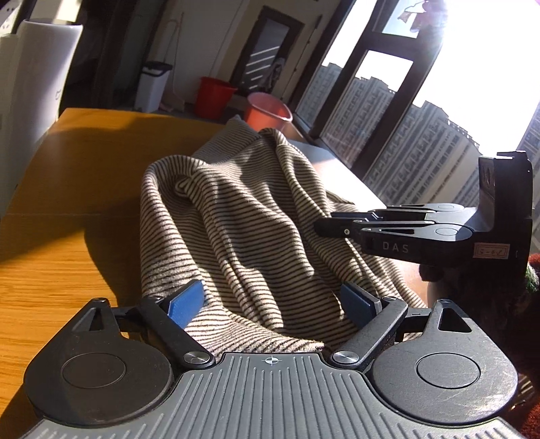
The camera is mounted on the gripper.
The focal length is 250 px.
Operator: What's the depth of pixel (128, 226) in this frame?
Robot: 0.184 metres
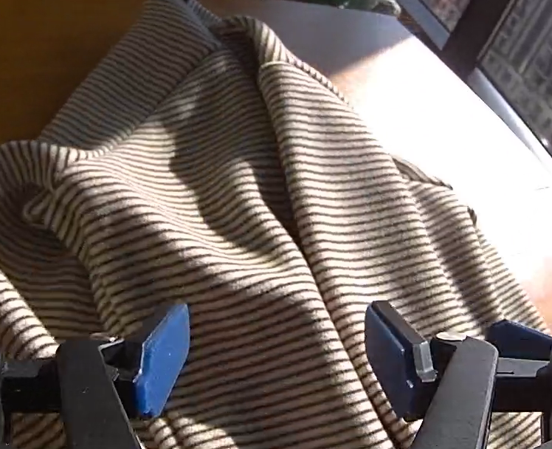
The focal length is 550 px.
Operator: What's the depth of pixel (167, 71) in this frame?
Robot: 0.267 metres
